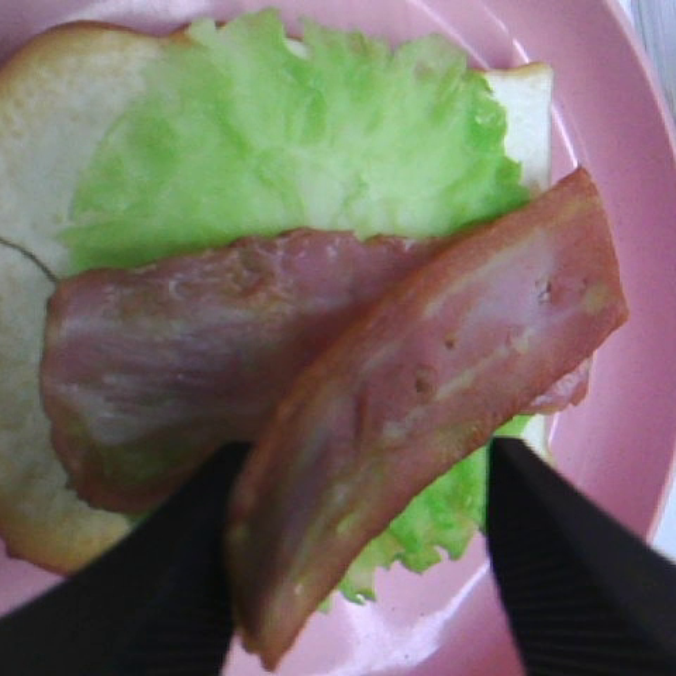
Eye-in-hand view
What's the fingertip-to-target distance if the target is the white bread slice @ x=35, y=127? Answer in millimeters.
The fingertips are 80 mm from the white bread slice @ x=35, y=127.
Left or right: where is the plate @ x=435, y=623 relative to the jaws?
Going by the photo, right.
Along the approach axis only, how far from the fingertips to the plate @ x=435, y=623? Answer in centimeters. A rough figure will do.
It's 4 cm.
